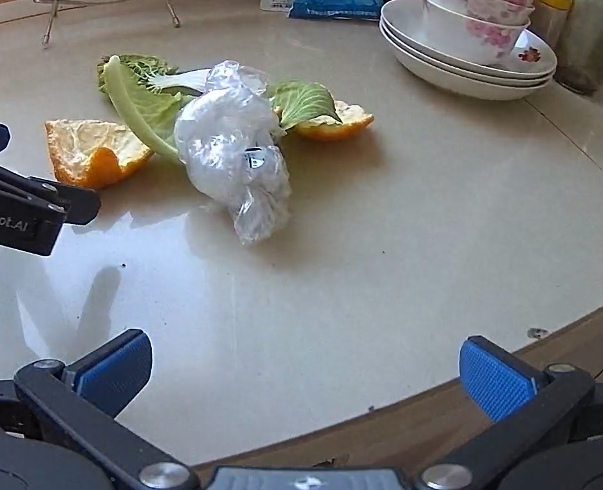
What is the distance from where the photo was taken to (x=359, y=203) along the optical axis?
0.969 feet

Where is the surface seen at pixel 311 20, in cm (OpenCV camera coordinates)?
(1.1, -25.4, 50.4)

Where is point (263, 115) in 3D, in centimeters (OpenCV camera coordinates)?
(-2.1, -7.0, 25.5)

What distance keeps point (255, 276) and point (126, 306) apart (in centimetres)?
6.9

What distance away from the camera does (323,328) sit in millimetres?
232

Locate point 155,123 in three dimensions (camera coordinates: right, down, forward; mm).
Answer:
(-95, -78, 294)

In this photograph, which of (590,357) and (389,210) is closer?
(389,210)

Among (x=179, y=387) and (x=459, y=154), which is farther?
(x=459, y=154)

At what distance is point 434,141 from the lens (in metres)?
0.35

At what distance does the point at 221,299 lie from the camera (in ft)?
0.78

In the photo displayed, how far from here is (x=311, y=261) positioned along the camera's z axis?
26.0cm

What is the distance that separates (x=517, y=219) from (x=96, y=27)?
46.1cm

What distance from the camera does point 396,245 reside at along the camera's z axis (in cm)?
27.5

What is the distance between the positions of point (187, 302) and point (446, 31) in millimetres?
322

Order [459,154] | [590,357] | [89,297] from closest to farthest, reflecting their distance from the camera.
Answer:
[89,297] < [459,154] < [590,357]

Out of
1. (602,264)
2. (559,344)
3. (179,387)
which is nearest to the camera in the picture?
(179,387)

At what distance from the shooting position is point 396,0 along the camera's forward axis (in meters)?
0.45

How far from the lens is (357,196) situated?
300 millimetres

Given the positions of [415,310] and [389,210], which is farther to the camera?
[389,210]

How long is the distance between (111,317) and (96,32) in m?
0.37

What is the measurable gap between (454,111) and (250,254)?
0.788 ft

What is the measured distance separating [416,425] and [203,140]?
0.19m

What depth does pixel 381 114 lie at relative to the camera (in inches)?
14.70
